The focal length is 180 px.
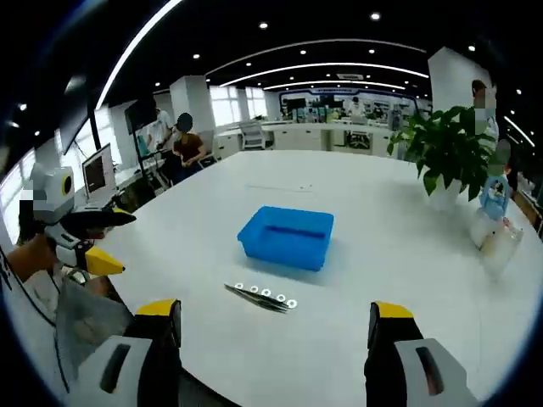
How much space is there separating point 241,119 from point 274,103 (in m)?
1.70

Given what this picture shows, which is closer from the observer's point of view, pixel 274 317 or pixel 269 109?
pixel 274 317

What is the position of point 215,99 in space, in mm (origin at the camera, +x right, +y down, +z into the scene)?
(-1860, -3614, 4594)

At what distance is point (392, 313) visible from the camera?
0.242 ft

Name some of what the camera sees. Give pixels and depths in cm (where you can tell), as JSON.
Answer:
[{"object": "tweezers", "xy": [252, 295], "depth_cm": 34.0}, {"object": "blue container", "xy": [288, 236]}]

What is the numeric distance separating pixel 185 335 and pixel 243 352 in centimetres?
11.5

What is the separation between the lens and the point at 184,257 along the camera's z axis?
0.48m

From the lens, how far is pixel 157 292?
0.34 m

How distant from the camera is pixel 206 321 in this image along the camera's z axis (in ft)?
0.91

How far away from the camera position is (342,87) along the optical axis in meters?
5.11

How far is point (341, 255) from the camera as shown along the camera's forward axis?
42.9 centimetres

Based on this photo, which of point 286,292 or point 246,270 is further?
point 246,270

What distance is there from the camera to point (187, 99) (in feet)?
10.43

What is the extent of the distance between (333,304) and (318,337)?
7.8 centimetres

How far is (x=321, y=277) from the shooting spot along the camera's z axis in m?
0.37

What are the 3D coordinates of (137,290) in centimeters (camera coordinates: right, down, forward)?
(-36.4, 20.2, 34.0)

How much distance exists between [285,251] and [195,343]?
26.7 cm

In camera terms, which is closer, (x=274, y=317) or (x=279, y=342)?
(x=279, y=342)
